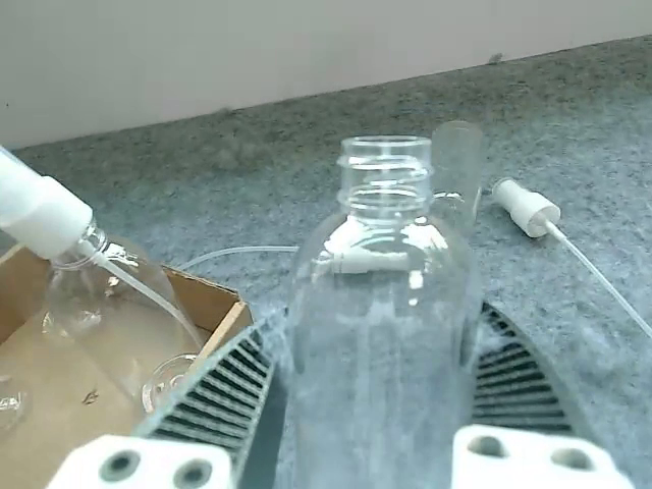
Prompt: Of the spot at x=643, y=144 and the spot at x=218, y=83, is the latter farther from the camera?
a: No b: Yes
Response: b

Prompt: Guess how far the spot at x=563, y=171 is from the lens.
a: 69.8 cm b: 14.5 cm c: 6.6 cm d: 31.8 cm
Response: d

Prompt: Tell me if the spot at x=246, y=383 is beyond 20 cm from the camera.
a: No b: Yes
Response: a

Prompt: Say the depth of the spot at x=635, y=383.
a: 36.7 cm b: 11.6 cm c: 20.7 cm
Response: c

